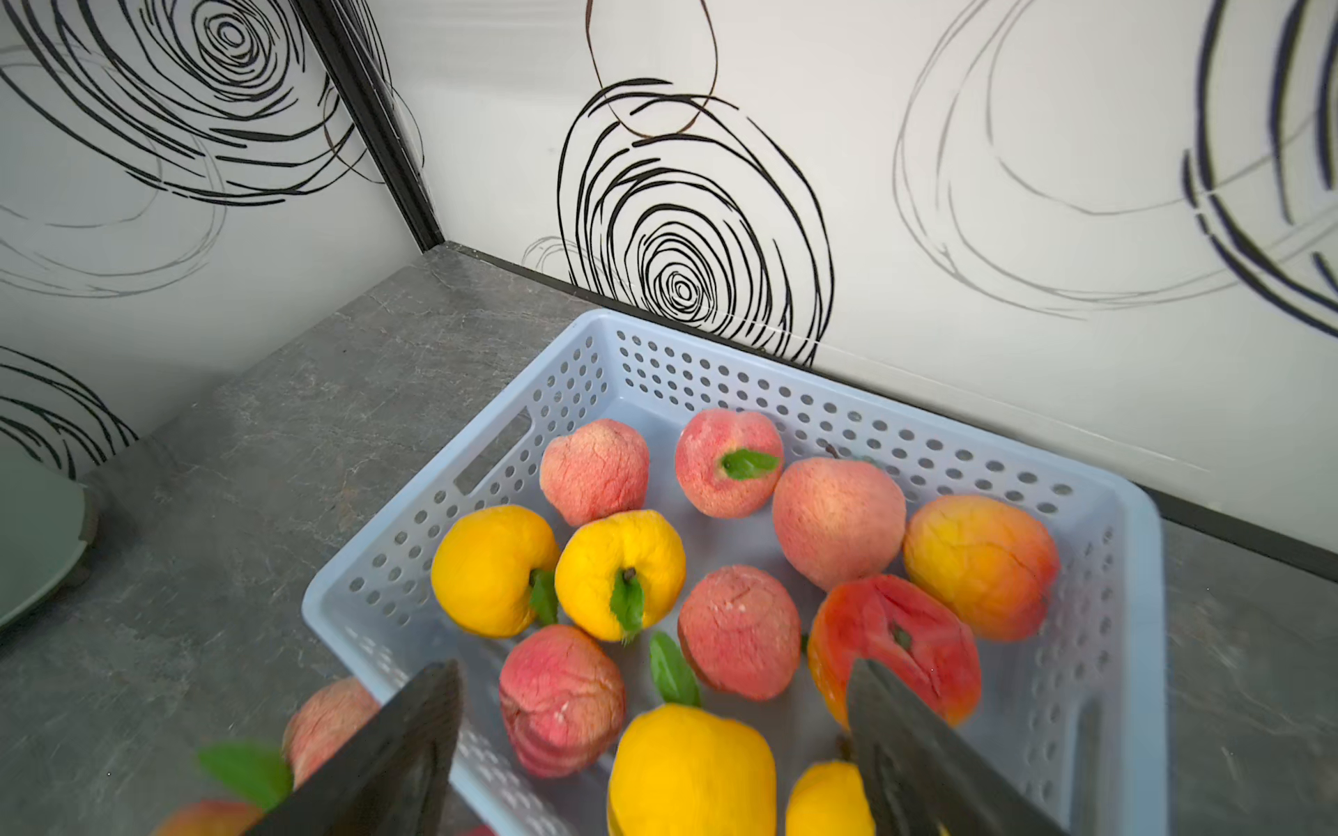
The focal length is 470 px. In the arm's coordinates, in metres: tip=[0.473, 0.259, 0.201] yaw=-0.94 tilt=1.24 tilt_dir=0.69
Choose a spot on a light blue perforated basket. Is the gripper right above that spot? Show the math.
Light blue perforated basket: pixel (724, 377)
Where the gripper would land: (702, 783)
Offset right in the picture ≈ 0.027 m
Offset up in the picture ≈ 0.215 m
Picture right, in the arm's axes = (cos(yaw), sin(yaw)) = (cos(-0.94), sin(-0.94)) = (0.590, -0.808)
Picture up, in the arm's axes = (-sin(yaw), cos(yaw)) = (0.808, 0.590)
Move = offset right × picture right + offset up × picture up = 0.027 × (0.590, -0.808) + 0.215 × (0.808, 0.590) = (0.190, 0.105) m
Target = tip + move = (0.473, 0.259) + (0.190, 0.105) = (0.663, 0.364) m
Length of the move = √(0.190² + 0.105²) = 0.217 m
Lined up (within 0.02 m)? 0.217 ≥ 0.02, so no
